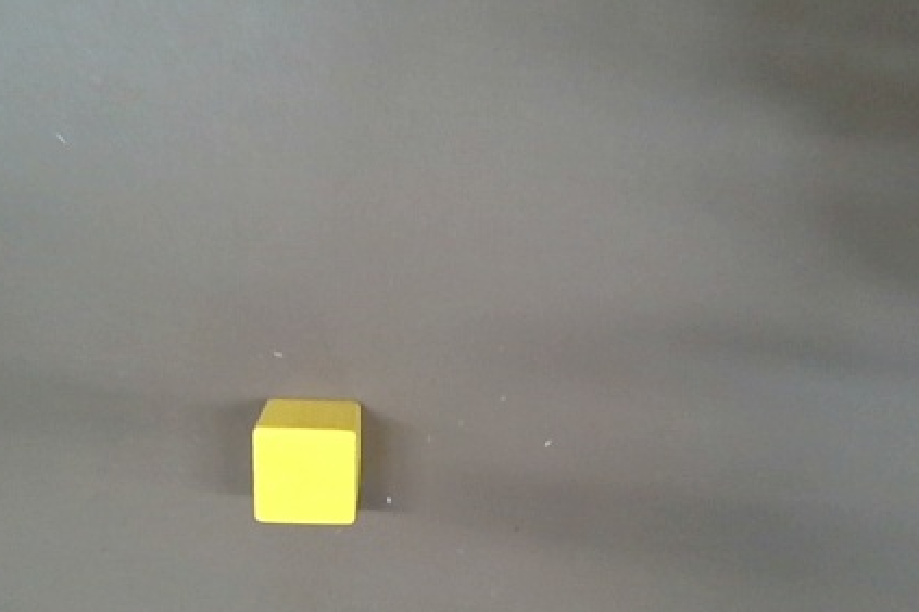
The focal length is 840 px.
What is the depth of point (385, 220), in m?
0.423
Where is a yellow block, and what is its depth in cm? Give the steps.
Position in the image: (307, 441)
Endpoints: (303, 524), (308, 400)
Apparent size = sqrt((308 - 303)^2 + (524 - 400)^2) = 124 px
True size ≈ 6.4 cm
Depth = focal length * true size / apparent size = 840 * 6.4 / 124 = 43.4 cm
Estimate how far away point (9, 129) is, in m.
0.410
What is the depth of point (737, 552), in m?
0.474
